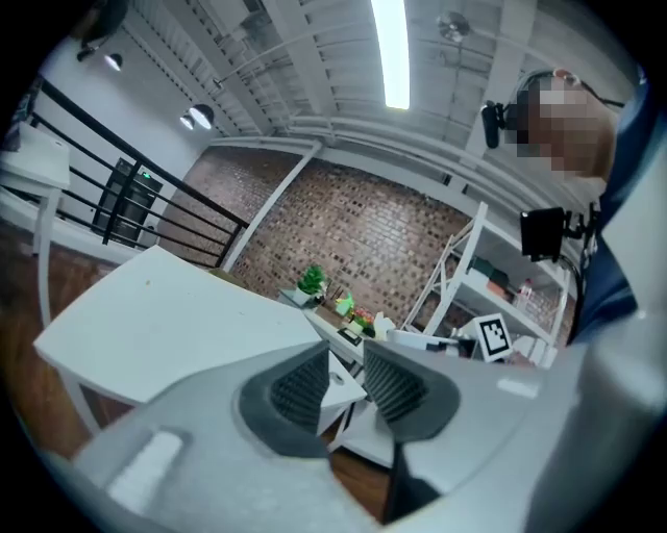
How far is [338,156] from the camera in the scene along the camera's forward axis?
2.018 m

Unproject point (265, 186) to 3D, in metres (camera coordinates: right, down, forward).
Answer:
(-1.179, -1.206, 2.238)

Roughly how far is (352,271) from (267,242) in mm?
1179

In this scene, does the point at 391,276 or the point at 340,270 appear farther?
the point at 340,270

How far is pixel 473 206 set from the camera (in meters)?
1.405

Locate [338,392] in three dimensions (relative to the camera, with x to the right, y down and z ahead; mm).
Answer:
(-3, 414, 411)

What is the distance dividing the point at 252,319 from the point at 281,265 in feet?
4.351

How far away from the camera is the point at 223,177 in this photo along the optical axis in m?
2.737

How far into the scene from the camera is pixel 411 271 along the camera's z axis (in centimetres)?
144.3

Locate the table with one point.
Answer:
(166, 324)

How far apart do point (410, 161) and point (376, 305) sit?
1.856 metres

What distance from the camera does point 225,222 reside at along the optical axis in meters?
2.301

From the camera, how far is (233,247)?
6.666ft

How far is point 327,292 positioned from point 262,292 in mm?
833

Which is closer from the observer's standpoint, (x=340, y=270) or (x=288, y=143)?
(x=340, y=270)

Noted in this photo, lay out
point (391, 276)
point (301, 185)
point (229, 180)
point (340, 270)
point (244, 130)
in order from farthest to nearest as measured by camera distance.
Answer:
point (244, 130)
point (229, 180)
point (301, 185)
point (340, 270)
point (391, 276)

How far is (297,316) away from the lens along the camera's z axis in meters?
0.800

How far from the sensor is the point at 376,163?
6.005 feet
